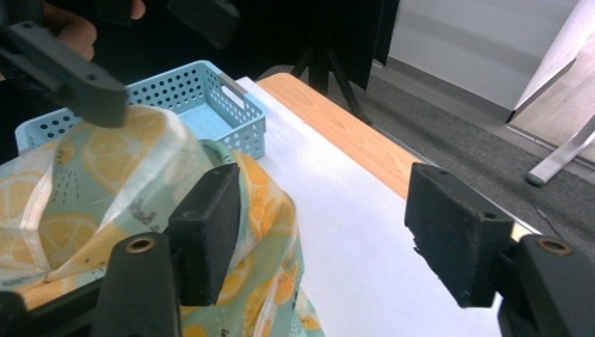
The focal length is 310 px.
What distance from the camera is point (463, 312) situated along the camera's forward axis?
12.36 inches

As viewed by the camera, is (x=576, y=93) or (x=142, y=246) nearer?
(x=142, y=246)

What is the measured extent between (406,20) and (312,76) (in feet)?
1.947

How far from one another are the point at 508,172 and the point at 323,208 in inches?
48.16

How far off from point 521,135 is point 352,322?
60.09 inches

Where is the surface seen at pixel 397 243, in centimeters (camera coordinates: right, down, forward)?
(12.2, 8.9, 36.5)

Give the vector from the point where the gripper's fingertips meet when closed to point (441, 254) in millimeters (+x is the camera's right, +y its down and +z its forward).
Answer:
(31, 15, -29)

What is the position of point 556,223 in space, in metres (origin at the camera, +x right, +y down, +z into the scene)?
(0.942, 0.198, 1.093)

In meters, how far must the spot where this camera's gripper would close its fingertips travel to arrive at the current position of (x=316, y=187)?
0.317

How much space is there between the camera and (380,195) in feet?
1.355

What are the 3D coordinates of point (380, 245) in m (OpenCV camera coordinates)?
(0.102, 0.091, 0.365)

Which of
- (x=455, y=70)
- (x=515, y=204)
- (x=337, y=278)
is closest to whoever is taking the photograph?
(x=337, y=278)

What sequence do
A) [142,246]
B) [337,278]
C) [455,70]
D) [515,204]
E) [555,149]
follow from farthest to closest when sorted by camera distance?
[455,70], [555,149], [515,204], [337,278], [142,246]

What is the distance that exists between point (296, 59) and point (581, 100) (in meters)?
1.499

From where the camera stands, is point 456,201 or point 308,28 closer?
point 456,201

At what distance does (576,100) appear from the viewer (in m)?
1.578

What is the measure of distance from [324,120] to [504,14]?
1.223m

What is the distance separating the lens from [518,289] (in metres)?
0.061

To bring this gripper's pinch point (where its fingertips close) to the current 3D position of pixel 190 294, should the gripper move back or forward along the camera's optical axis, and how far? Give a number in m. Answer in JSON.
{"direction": "back", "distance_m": 0.042}

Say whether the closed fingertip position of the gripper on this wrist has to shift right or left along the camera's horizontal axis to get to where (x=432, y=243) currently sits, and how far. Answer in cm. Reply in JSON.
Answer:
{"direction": "right", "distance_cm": 3.0}

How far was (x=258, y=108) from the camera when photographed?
0.433m

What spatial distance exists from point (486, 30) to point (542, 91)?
0.597 m

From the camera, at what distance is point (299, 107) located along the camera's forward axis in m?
0.596

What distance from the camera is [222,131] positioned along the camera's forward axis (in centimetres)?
52.2

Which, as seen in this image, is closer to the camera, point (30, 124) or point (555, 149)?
point (30, 124)

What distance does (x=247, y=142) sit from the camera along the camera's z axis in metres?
0.430

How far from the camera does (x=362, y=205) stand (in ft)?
1.320
